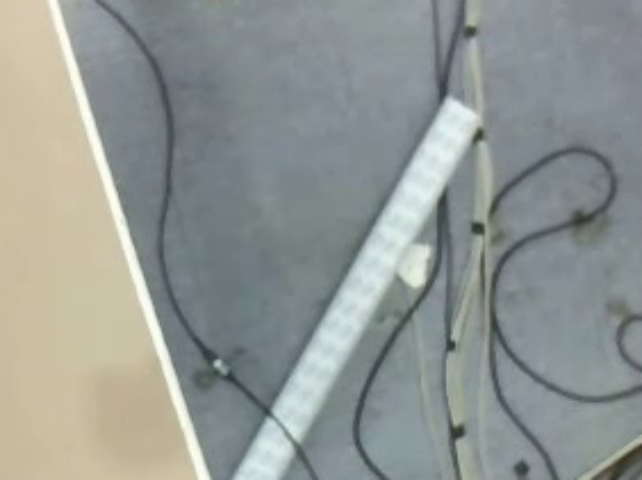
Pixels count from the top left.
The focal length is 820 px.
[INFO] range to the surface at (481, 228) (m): 1.27
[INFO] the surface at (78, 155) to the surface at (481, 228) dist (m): 1.01
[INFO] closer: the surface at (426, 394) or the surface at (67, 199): surface at (67, 199)
